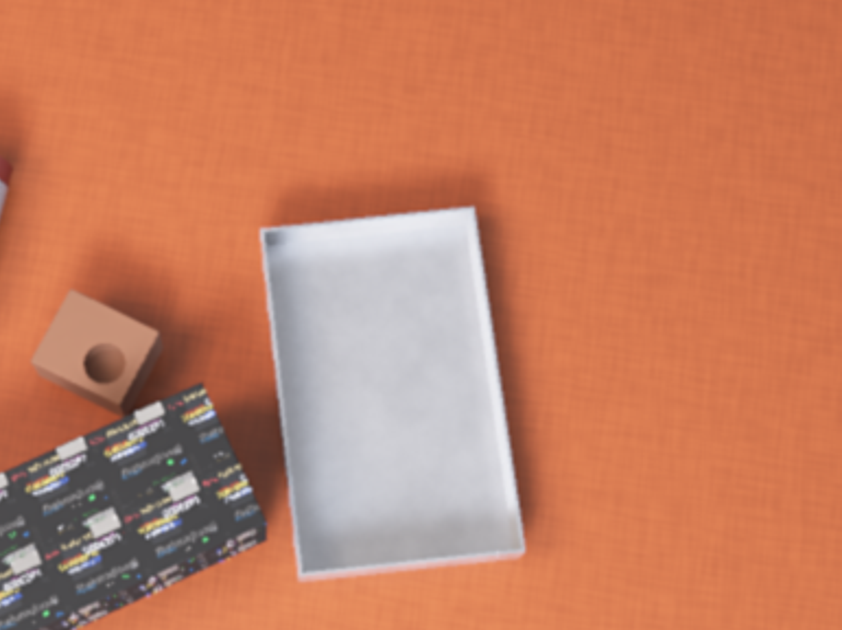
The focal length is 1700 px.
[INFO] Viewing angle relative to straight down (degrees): 15
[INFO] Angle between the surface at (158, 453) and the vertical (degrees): 90
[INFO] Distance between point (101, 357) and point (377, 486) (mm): 202
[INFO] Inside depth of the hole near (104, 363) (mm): 18
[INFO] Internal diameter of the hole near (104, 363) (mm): 28
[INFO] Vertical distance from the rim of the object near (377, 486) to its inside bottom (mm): 32
